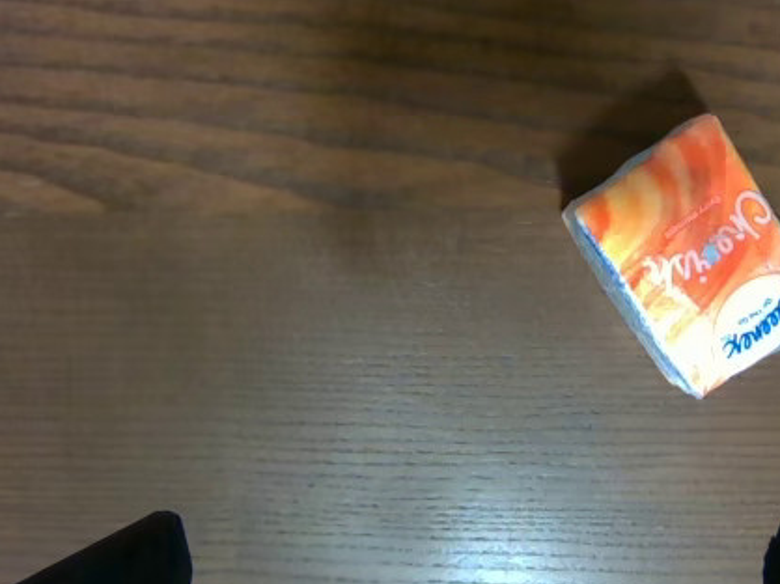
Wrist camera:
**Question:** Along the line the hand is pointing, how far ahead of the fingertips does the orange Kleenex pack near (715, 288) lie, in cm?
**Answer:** Roughly 9.8 centimetres

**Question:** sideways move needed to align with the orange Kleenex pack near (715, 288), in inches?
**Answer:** 2.8 inches to the right

